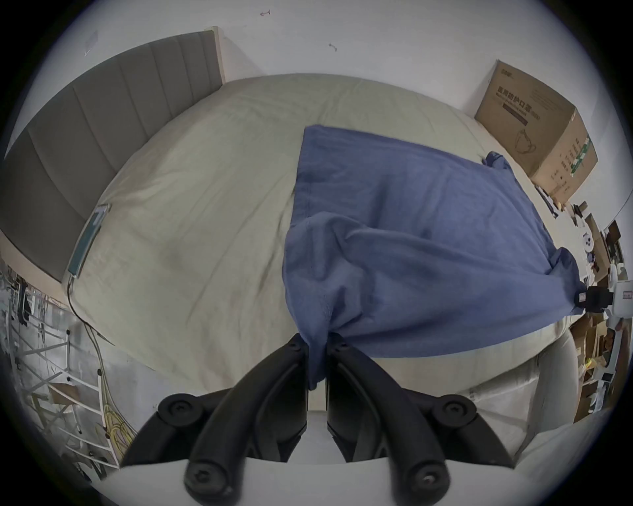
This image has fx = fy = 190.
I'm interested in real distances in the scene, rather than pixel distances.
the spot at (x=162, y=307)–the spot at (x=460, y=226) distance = 38.5 cm
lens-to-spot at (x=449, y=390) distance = 12.6 cm
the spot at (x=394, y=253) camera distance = 19.2 cm
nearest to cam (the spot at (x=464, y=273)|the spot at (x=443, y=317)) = the spot at (x=443, y=317)
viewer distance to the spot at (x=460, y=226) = 21.7 cm
